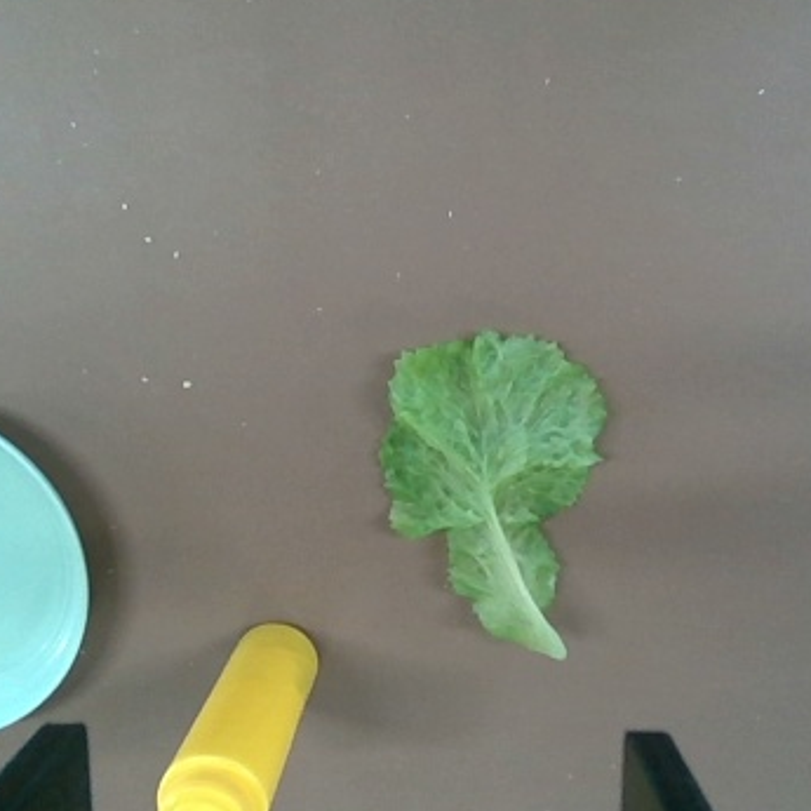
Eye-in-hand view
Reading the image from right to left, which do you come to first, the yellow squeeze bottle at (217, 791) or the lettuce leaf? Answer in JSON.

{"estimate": "the lettuce leaf"}

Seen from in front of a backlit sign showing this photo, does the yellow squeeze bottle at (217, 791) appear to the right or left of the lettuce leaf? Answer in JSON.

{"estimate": "left"}

